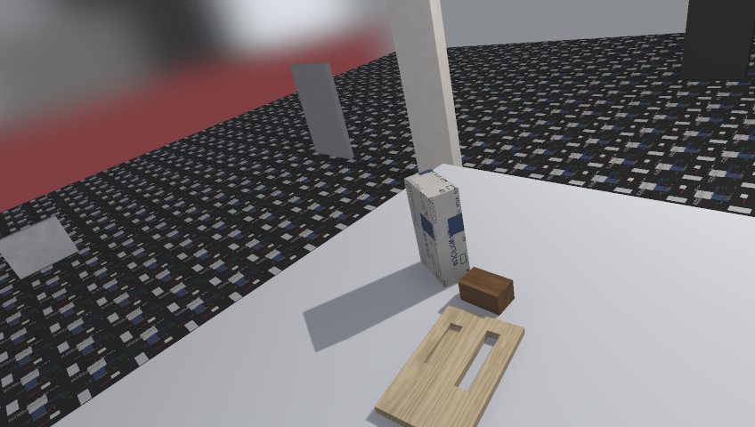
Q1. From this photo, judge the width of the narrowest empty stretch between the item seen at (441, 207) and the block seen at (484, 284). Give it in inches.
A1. 0.6

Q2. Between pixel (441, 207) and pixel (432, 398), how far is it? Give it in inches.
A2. 6.9

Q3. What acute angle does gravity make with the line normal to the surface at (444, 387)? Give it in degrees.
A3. 0

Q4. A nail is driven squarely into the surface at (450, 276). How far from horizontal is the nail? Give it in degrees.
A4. 0

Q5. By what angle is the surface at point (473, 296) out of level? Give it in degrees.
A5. 90

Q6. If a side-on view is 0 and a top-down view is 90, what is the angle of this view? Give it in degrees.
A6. 28

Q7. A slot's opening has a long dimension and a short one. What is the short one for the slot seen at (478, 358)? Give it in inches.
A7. 0.5

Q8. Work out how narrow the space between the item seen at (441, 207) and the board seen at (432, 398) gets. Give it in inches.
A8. 1.4

